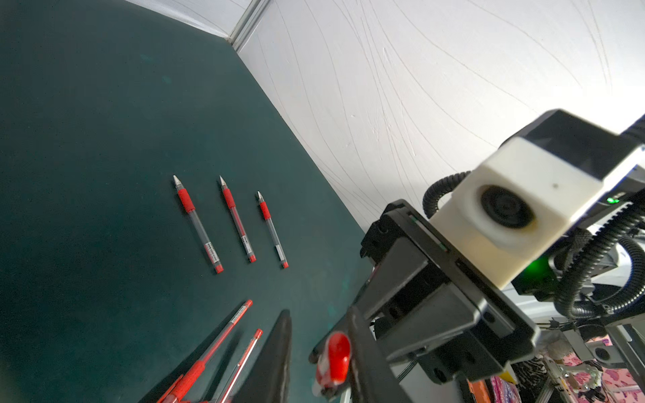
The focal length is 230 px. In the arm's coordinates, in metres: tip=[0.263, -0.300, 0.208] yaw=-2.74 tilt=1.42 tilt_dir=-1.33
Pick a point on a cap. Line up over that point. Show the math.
Cap: pixel (333, 359)
Where the gripper would land: (145, 402)
Gap right in the image ~ 0.004 m
Gap up in the image ~ -0.014 m (measured parallel to the ground, though from here the point appears above the landing spot)
Image right, in the arm's axes = (cos(yaw), sin(yaw)) = (cos(-2.74), sin(-2.74)) = (-0.920, -0.391)
Image up, in the arm's axes = (-sin(yaw), cos(yaw)) = (0.391, -0.920)
Move = gap right * image right + gap up * image up = 0.004 * (-0.920, -0.391) + (-0.014) * (0.391, -0.920) = (-0.009, 0.011) m
New position = tip + move = (0.263, -0.300) + (-0.009, 0.011) = (0.254, -0.289) m
Distance to move = sqrt((-0.009)**2 + 0.011**2) = 0.014 m
Lined up to begin with (within 0.02 m)? 0.014 < 0.02, so yes
